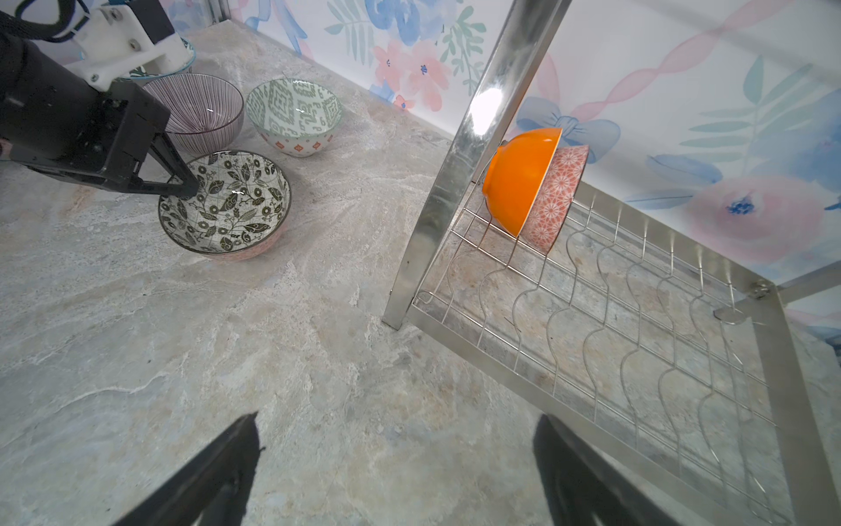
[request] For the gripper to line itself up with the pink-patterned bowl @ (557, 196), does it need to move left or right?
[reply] right
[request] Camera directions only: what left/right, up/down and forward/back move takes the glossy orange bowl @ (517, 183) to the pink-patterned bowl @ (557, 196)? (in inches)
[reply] right: 1.3 in, then down: 0.6 in, then back: 0.5 in
